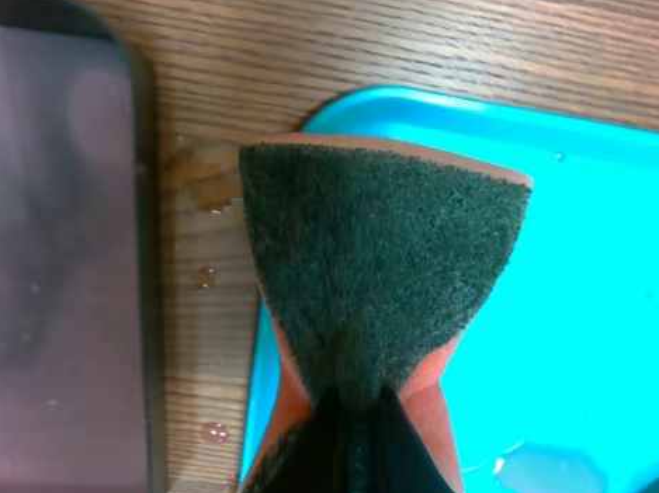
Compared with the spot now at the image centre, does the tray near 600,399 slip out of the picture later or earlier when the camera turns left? earlier
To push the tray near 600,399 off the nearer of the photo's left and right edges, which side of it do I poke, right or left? left
